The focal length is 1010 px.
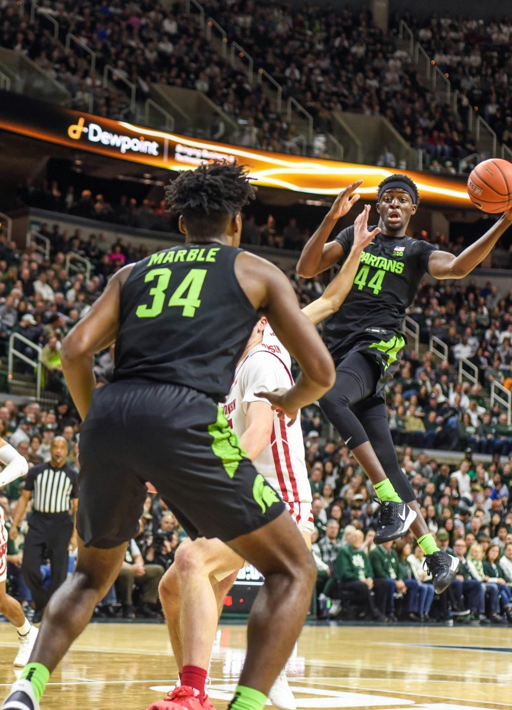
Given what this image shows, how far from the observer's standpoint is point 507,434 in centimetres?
2130

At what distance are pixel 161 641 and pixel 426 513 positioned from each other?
783 centimetres

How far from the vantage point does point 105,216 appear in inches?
1002

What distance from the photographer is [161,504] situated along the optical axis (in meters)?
14.0

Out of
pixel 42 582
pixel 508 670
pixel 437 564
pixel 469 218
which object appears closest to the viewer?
pixel 437 564

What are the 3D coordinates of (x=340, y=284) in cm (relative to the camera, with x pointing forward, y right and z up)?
(556, 47, 39)

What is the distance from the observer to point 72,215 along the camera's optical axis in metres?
24.9

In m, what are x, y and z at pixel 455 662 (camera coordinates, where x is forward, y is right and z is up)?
(8.16, 1.63, -2.51)

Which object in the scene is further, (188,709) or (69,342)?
(188,709)

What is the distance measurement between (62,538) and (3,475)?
3.55 m

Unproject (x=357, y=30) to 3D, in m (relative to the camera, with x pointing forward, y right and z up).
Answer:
(31.18, 3.13, 10.04)

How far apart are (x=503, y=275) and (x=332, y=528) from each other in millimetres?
16633

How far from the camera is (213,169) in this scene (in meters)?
3.70

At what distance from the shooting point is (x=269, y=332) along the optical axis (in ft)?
18.2

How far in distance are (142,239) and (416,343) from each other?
7.47 m

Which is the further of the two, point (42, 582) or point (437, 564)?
point (42, 582)

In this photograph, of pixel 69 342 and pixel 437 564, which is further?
pixel 437 564

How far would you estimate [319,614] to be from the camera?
14.3 metres

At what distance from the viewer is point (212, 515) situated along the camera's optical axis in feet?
10.5

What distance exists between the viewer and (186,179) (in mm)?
3668

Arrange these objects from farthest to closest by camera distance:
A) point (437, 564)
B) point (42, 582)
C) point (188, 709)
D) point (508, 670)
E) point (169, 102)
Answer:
point (169, 102) > point (42, 582) > point (508, 670) > point (437, 564) > point (188, 709)

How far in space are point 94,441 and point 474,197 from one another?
372 centimetres

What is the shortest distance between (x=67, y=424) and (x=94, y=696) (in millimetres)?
9965
